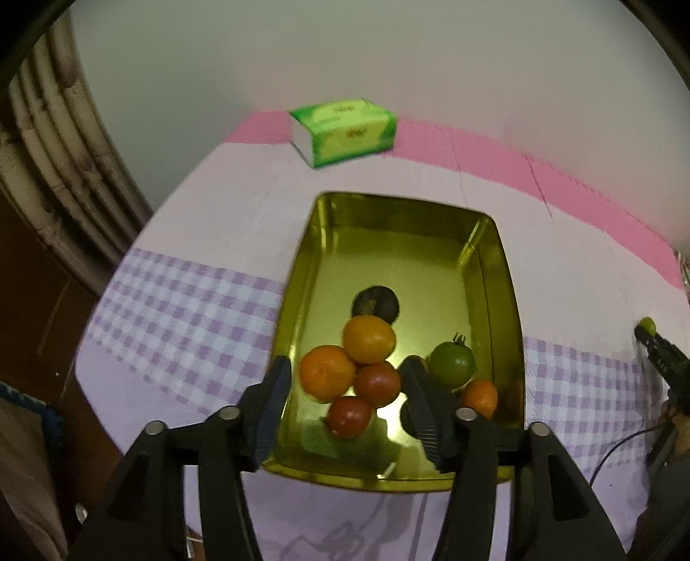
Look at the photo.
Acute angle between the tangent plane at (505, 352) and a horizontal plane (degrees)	90°
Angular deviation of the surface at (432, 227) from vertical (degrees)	3°
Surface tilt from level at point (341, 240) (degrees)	1°
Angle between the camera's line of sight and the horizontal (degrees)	58°
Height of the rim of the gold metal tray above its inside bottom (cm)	4cm
